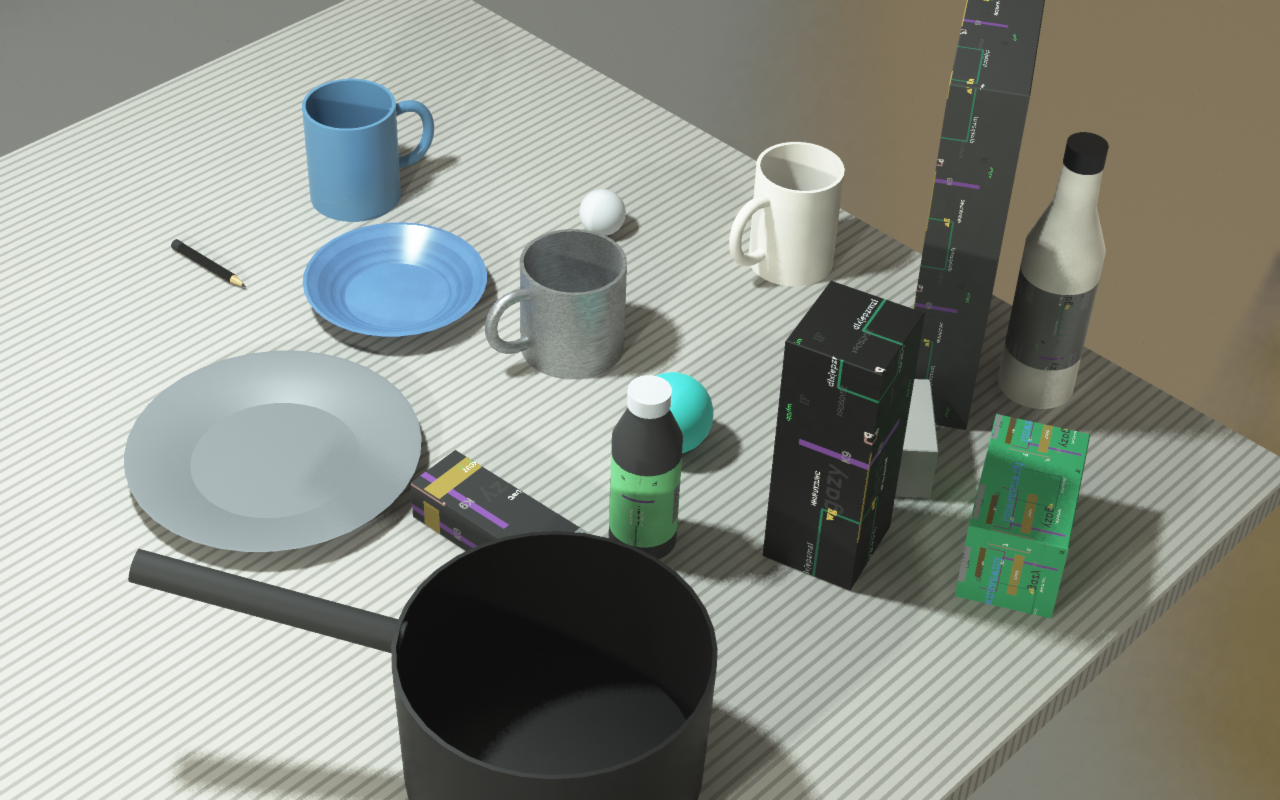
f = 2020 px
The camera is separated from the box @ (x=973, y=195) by 1.43 meters.
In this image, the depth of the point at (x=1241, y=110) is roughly 3.56 meters.
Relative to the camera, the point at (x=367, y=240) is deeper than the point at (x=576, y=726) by 0.36 meters.
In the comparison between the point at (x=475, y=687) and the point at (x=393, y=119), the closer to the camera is the point at (x=475, y=687).
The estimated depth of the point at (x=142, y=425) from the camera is 1.52 meters.
